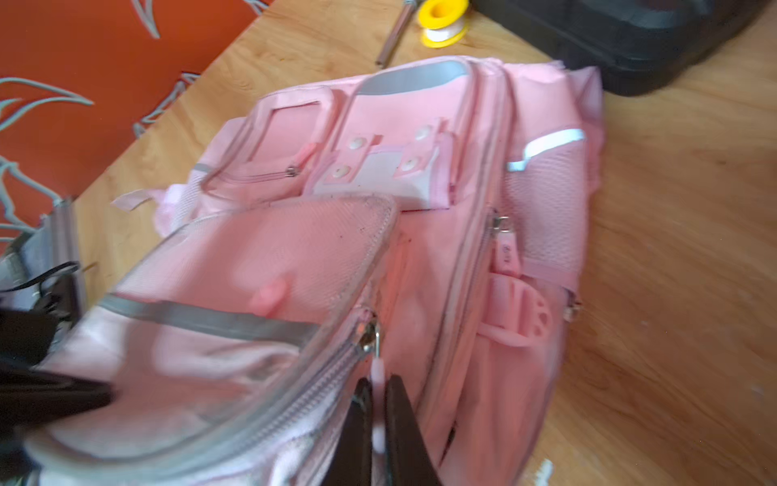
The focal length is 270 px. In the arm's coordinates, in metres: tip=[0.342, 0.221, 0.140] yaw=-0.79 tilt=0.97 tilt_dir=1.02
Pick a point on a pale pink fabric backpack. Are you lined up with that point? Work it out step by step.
Pale pink fabric backpack: at (384, 206)
Going straight down, the gripper lands at: (376, 389)
Gap right in the picture ≈ 0.000 m
Gap up in the picture ≈ 0.078 m
Picture right, in the arm's axes = (cos(yaw), sin(yaw)) = (cos(-0.79), sin(-0.79)) = (0.704, -0.710)
Picture up, in the arm's axes = (-sin(yaw), cos(yaw)) = (0.710, 0.704)
Move = gap right × picture right + gap up × picture up = 0.000 × (0.704, -0.710) + 0.078 × (0.710, 0.704) = (0.055, 0.055) m
New position = tip + move = (0.342, 0.221) + (0.055, 0.055) = (0.397, 0.276) m
Distance to move = √(0.055² + 0.055²) = 0.078 m
Lined up (within 0.02 m)? 0.078 ≥ 0.02, so no
